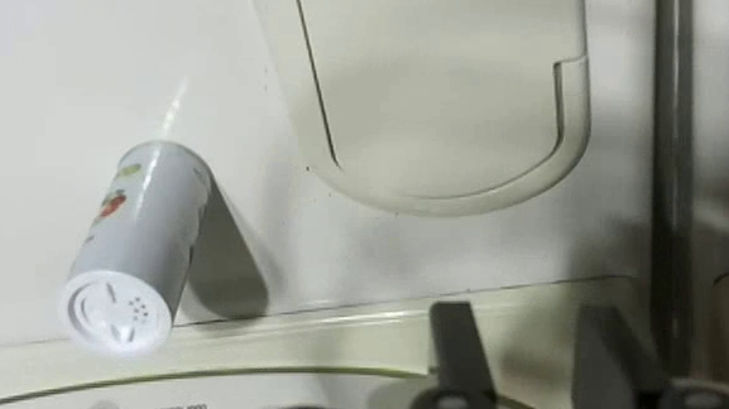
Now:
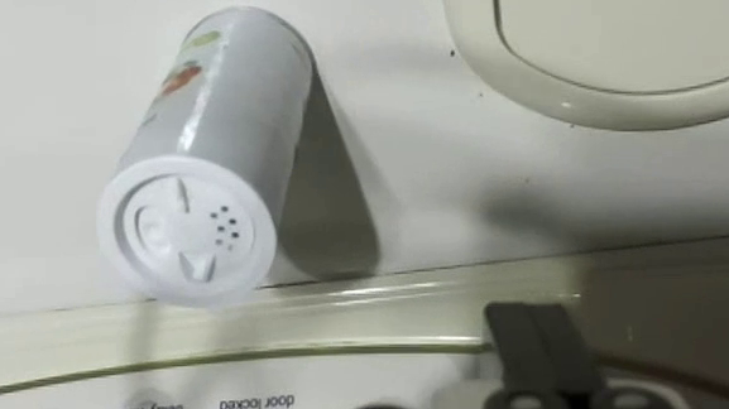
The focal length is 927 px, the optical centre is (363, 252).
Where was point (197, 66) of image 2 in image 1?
[124, 195]
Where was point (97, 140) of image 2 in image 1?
[61, 226]
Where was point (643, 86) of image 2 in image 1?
[438, 192]
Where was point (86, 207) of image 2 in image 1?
[55, 271]
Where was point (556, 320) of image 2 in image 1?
on the gripper
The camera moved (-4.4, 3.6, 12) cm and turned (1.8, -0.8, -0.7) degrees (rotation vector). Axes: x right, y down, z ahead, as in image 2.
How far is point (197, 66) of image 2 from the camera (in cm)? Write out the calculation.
In image 1: (124, 195)
Lens distortion: small
Without the rotation = (124, 195) rotated by (-1.8, 0.8, 0.7) degrees = (139, 222)
Parallax in y = 222 − 66 = 156 px
Pixels from centre = 222 − 252 = -30 px
Depth = (focal length × move down − pixels from centre × move ahead) / parallax = (927 × 3.6 − (-30) × 12) / 156 = (3337.2 − (-360)) / 156 = 3697.2 / 156 = 23.7 cm
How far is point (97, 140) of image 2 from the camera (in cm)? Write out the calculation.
In image 1: (61, 226)
Lens distortion: small
Without the rotation = (61, 226) rotated by (-1.8, 0.8, 0.7) degrees = (76, 252)
Parallax in y = 252 − 140 = 112 px
Pixels from centre = 252 − 252 = 0 px
Depth = (focal length × move down − pixels from centre × move ahead) / parallax = (927 × 3.6 − 0 × 12) / 112 = (3337.2 − 0) / 112 = 3337.2 / 112 = 29.8 cm
